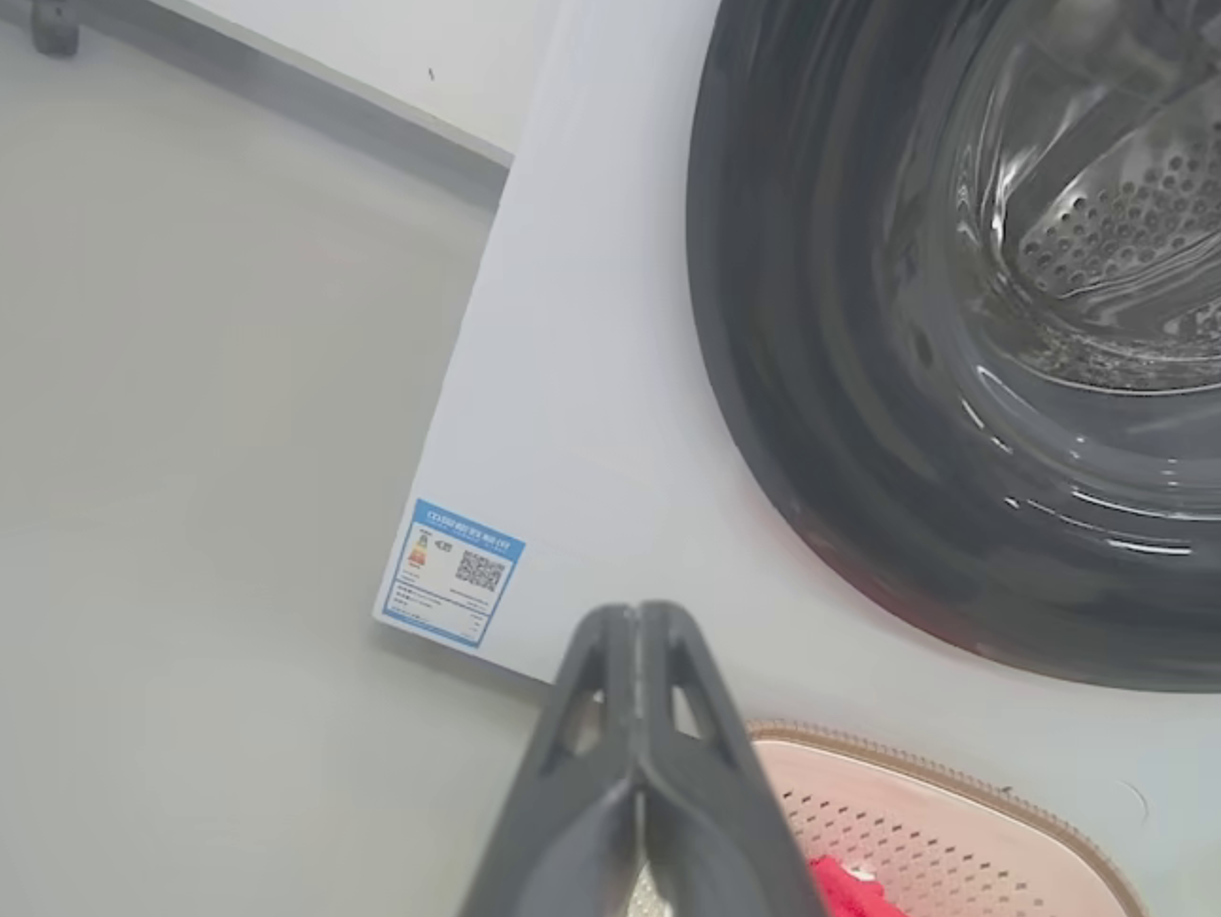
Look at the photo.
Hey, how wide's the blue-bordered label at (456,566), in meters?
I'd estimate 0.065 m.

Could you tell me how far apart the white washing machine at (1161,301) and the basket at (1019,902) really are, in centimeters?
Around 35.9 cm.

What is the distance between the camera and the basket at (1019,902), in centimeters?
Roughly 56.7 cm from the viewpoint.

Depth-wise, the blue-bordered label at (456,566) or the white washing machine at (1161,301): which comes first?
The white washing machine is nearer.

